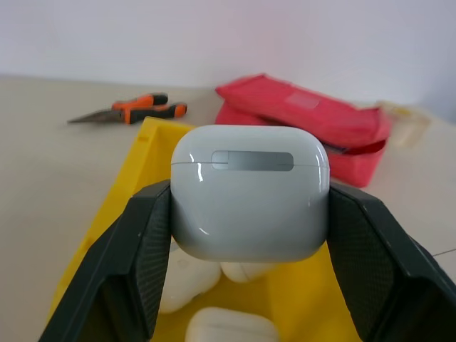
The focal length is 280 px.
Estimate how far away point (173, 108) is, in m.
0.440
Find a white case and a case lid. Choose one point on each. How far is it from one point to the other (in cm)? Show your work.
White case: at (251, 184), depth ~ 8.6 cm
Case lid: at (235, 147), depth ~ 8.7 cm
Difference across the image ~ 1.2 cm
Depth difference = 8.7 - 8.6 = 0.1 cm
Total distance = sqrt(difference across the image**2 + depth difference**2) = sqrt(1.2**2 + 0.1**2) = 1.2 cm
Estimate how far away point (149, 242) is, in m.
0.068
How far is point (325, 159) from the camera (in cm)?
8.9
